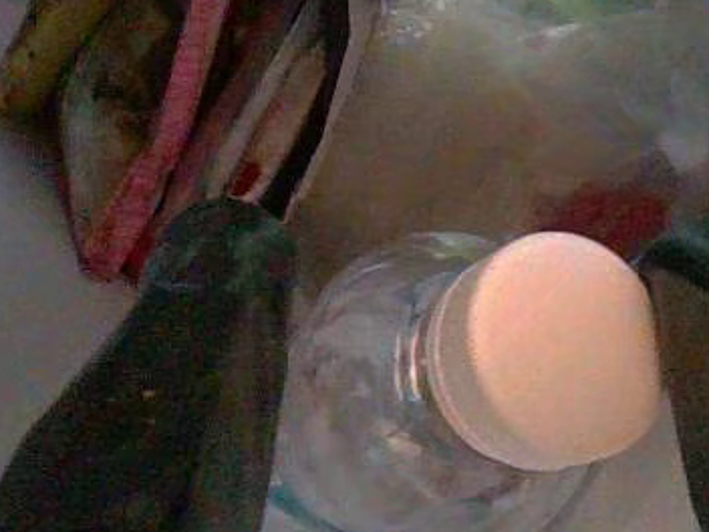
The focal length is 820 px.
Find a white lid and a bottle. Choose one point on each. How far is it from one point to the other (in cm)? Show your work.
White lid: at (540, 337), depth ≈ 9.7 cm
Bottle: at (468, 369), depth ≈ 9.7 cm
Offset in the image plane ≈ 0.9 cm
Depth offset = 9.7 − 9.7 = 0.0 cm
Distance = √(offset in the image plane² + depth offset²) = √(0.9² + 0.0²) = 0.9 cm
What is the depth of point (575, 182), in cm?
31.9
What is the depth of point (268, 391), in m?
0.084
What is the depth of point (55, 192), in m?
0.364
